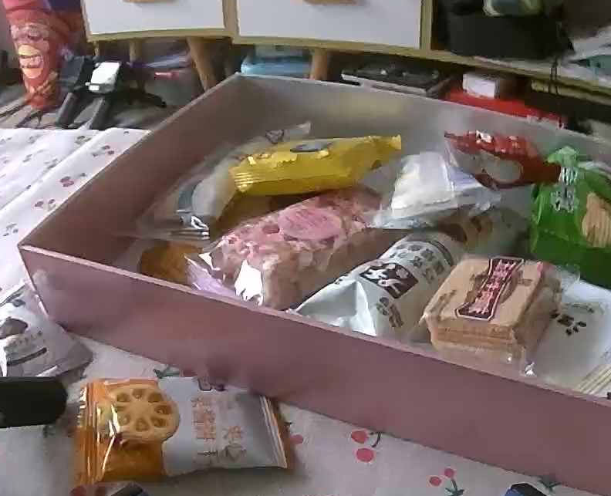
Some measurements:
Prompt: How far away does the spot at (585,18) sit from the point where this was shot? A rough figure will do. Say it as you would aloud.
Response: Eighty-seven centimetres

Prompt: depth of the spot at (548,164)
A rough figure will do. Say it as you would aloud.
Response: Twenty-two centimetres

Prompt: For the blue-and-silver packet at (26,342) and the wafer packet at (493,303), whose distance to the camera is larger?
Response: The blue-and-silver packet

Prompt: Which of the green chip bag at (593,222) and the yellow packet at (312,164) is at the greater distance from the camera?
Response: The yellow packet

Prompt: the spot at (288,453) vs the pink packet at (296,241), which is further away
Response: The pink packet at (296,241)

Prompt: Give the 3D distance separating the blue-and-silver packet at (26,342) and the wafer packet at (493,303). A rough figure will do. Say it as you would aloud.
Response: Eighteen centimetres

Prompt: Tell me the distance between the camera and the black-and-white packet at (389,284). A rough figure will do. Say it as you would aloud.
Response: Twenty centimetres

